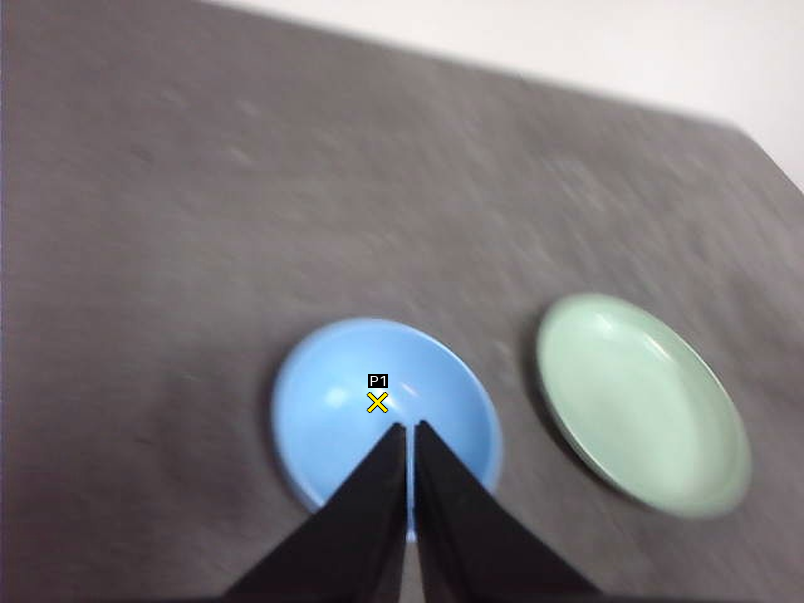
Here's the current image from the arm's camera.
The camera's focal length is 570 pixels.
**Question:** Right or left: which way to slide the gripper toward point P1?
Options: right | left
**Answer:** left

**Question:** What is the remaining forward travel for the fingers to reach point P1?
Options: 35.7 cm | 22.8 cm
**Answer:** 22.8 cm

